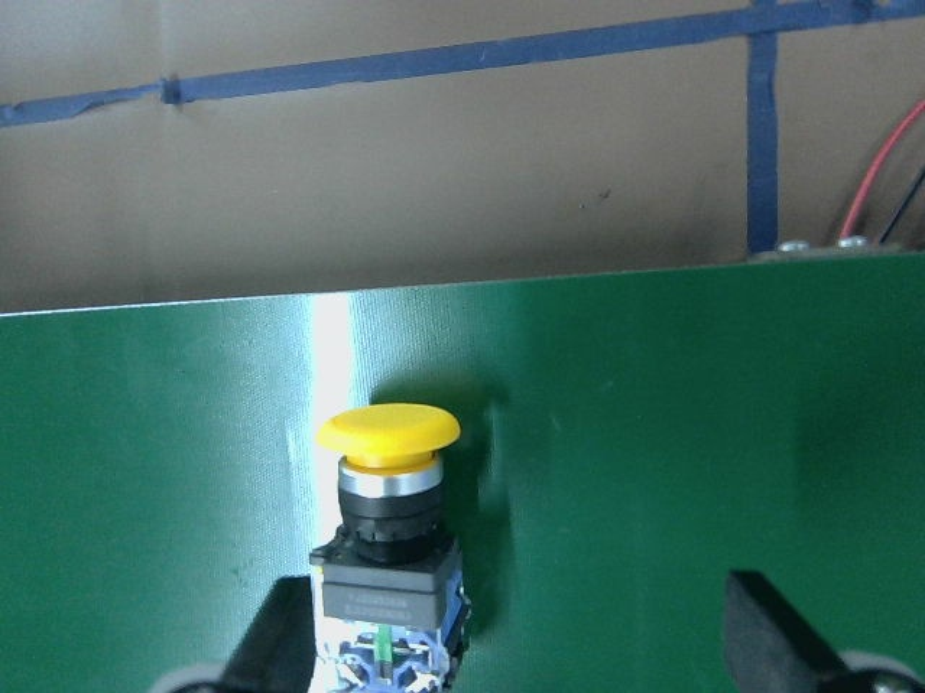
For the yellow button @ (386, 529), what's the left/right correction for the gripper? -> Roughly 0.033 m left for the yellow button @ (386, 529).
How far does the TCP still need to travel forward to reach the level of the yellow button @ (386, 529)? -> 0.021 m or so.
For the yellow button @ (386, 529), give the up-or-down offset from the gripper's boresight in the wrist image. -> The yellow button @ (386, 529) is 0.006 m up.
